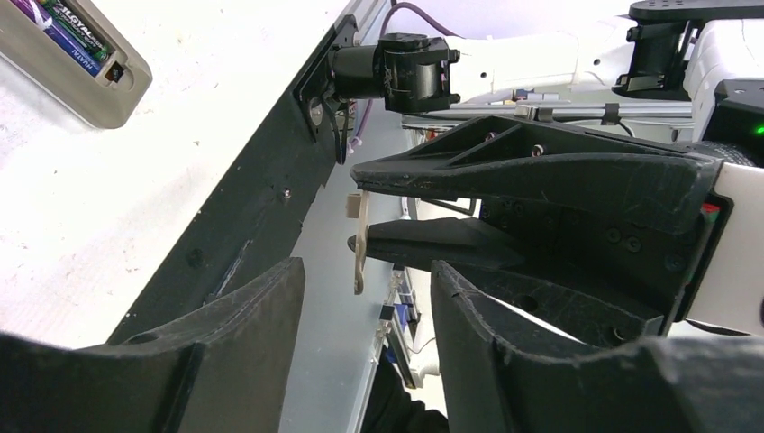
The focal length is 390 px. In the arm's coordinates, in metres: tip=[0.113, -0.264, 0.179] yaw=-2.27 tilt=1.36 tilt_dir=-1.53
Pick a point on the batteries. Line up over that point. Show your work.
Batteries: pixel (77, 35)
Spot straight below the gripper: (52, 237)
Gap right in the image ≈ 0.009 m
Gap up in the image ≈ 0.098 m
Image right, in the arm's axes = (cos(yaw), sin(yaw)) = (cos(-2.27), sin(-2.27)) = (-0.644, -0.765)
Image up, in the arm's axes = (-sin(yaw), cos(yaw)) = (0.765, -0.644)
Move = gap right × image right + gap up × image up = 0.009 × (-0.644, -0.765) + 0.098 × (0.765, -0.644) = (0.069, -0.070) m
Goal = tip + move = (0.113, -0.264) + (0.069, -0.070) = (0.182, -0.334) m
Length of the move = √(0.069² + (-0.070)²) = 0.098 m
Lined up before moving (within 0.02 m)? 0.098 ≥ 0.02, so no
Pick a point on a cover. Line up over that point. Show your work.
Cover: pixel (358, 244)
Spot straight below the gripper: (52, 237)
Gap right in the image ≈ 0.015 m
Gap up in the image ≈ 0.004 m
Image right, in the arm's axes = (cos(yaw), sin(yaw)) = (cos(-2.27), sin(-2.27)) = (-0.644, -0.765)
Image up, in the arm's axes = (-sin(yaw), cos(yaw)) = (0.765, -0.644)
Move = gap right × image right + gap up × image up = 0.015 × (-0.644, -0.765) + 0.004 × (0.765, -0.644) = (-0.007, -0.014) m
Goal = tip + move = (0.113, -0.264) + (-0.007, -0.014) = (0.106, -0.278) m
Length of the move = √((-0.007)² + (-0.014)²) = 0.016 m
Lined up before moving (within 0.02 m)? 0.016 < 0.02, so yes
